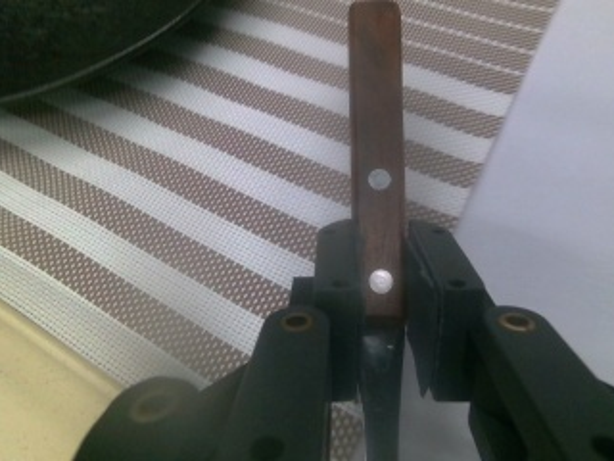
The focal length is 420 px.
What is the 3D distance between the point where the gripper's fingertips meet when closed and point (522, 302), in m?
0.047

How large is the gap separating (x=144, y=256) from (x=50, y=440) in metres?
0.057

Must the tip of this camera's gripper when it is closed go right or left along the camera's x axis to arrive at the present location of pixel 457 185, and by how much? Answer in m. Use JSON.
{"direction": "right", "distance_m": 0.032}

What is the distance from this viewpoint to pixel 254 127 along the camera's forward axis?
0.527 feet

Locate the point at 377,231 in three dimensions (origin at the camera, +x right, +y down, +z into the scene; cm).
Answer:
(1.5, 0.0, 8.7)

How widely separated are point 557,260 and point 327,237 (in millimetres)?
77

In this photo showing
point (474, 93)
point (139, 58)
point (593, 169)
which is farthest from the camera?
point (139, 58)

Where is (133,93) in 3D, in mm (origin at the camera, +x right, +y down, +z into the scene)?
(-72, -57, 180)

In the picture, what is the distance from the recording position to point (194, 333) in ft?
0.427

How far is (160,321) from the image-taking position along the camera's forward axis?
13.4 centimetres

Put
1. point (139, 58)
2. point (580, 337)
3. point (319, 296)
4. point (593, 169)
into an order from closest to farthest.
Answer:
point (319, 296) < point (580, 337) < point (593, 169) < point (139, 58)

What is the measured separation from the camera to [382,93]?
0.093 meters

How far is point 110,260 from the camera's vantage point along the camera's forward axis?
146 millimetres

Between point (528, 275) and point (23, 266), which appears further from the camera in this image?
point (23, 266)

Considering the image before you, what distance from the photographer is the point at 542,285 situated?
11.7 centimetres

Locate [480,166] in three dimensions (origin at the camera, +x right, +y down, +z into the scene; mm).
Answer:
(59, -22, 137)

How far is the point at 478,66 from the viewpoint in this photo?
0.512ft

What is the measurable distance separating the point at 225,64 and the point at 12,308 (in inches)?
4.67

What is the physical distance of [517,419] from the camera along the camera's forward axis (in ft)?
0.169

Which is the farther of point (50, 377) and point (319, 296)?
point (50, 377)

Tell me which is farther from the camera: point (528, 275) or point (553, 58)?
point (553, 58)

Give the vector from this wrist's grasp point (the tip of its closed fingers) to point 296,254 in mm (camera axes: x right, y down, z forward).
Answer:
(-22, 1, 24)

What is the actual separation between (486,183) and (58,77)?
0.155 m

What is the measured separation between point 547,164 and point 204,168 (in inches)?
4.73

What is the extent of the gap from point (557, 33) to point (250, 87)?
0.124 metres

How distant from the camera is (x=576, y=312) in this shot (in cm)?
11.2

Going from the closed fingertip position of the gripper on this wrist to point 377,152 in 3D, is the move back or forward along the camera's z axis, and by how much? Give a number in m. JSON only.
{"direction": "back", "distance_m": 0.021}
